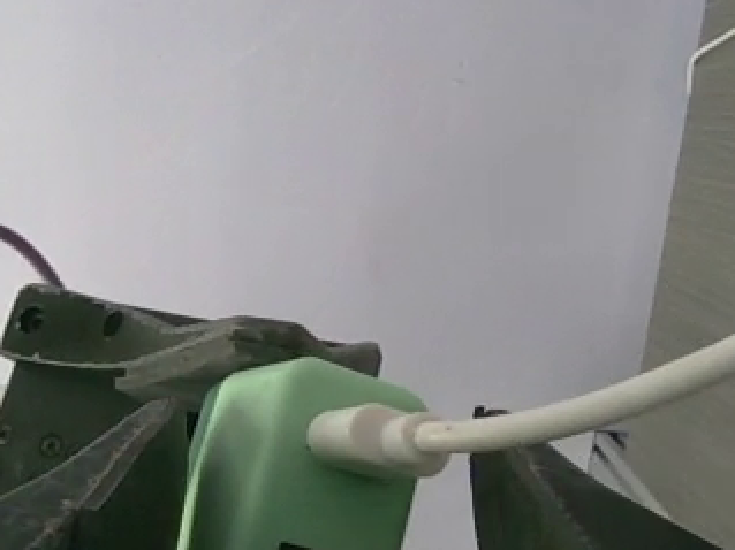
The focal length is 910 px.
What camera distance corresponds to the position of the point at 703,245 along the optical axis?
0.636 meters

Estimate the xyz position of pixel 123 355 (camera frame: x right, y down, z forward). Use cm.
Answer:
(-5.9, 1.9, 21.5)

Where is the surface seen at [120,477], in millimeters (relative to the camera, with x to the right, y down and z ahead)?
(-29, 24, 104)

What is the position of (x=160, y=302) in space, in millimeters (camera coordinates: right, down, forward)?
(-181, 24, 783)

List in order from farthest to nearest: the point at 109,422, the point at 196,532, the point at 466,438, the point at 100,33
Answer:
1. the point at 100,33
2. the point at 109,422
3. the point at 196,532
4. the point at 466,438

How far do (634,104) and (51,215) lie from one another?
50.5cm

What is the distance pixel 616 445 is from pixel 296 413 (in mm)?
701

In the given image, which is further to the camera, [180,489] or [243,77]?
[243,77]

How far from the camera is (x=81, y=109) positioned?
76.0 cm

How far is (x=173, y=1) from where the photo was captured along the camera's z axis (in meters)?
0.748

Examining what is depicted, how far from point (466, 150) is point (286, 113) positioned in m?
0.155

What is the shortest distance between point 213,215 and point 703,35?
16.29 inches

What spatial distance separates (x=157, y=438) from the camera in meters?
0.122

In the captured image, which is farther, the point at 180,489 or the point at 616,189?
the point at 616,189

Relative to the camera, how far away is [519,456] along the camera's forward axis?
0.115 metres

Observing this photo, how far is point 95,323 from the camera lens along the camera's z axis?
22.6 cm

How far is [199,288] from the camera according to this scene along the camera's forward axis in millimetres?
786

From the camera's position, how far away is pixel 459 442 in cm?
10.8

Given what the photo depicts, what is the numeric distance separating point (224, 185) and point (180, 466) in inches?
25.72

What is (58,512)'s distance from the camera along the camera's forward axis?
0.092 meters

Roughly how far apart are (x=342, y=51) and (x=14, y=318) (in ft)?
1.844

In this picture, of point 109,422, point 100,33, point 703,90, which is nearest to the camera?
point 109,422

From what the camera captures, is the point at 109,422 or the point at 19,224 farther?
the point at 19,224
